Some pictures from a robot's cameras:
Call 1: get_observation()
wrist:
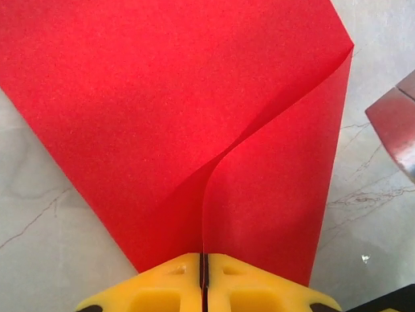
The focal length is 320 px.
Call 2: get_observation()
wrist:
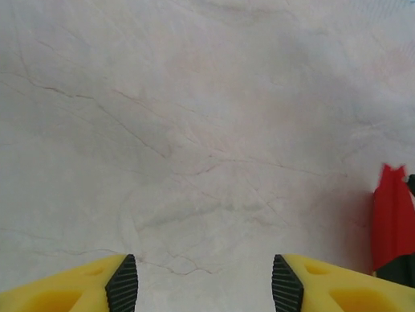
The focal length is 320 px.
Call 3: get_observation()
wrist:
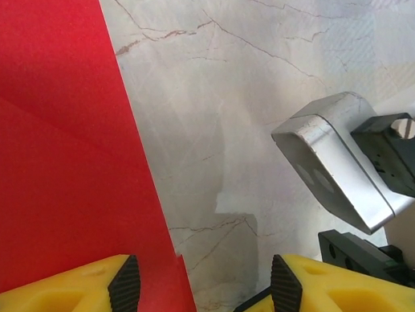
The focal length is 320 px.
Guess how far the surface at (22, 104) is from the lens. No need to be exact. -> about 76 mm
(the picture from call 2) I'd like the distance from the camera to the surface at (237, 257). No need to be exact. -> about 229 mm
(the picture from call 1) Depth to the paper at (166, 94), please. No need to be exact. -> about 89 mm
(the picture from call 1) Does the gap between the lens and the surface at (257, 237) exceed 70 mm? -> yes
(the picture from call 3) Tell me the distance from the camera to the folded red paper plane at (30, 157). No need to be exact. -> about 78 mm
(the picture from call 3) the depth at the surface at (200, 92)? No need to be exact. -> about 123 mm
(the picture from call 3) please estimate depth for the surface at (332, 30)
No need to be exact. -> about 213 mm
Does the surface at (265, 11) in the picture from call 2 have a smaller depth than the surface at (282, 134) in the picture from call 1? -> no
